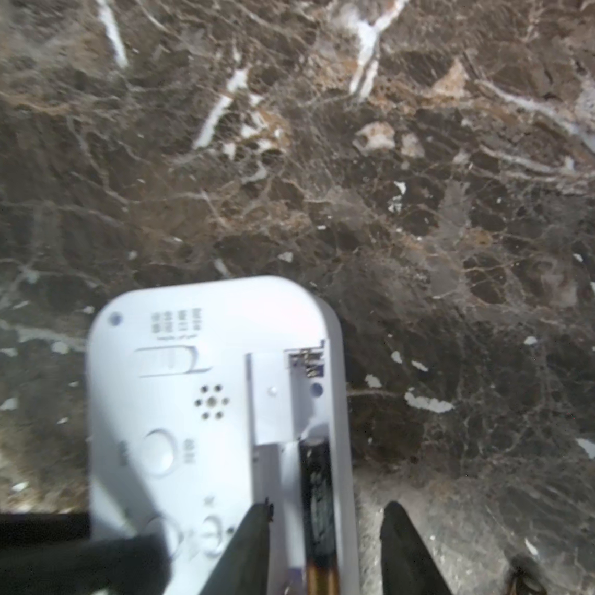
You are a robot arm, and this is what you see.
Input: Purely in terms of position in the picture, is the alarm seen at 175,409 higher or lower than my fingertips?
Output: higher
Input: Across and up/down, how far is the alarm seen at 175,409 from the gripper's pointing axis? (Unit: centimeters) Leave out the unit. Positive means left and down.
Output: [4.3, -2.1]
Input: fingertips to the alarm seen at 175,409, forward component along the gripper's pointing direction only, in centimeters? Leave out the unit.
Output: 1.7
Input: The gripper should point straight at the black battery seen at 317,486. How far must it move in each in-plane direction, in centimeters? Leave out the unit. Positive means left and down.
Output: [0.2, -0.5]
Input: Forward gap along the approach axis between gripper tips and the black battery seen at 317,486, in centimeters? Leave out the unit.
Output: 0.6
